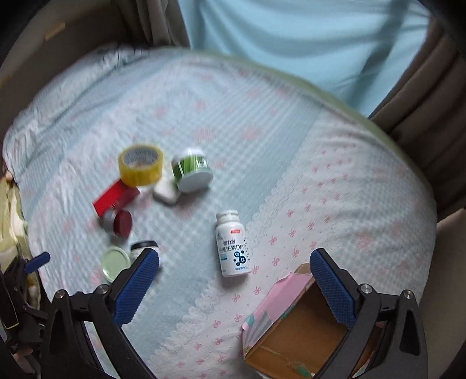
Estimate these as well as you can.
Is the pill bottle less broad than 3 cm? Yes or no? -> No.
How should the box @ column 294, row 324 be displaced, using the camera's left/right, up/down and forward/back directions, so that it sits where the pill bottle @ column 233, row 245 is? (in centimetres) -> 10.9 to the left, 15.1 up and 2.3 forward
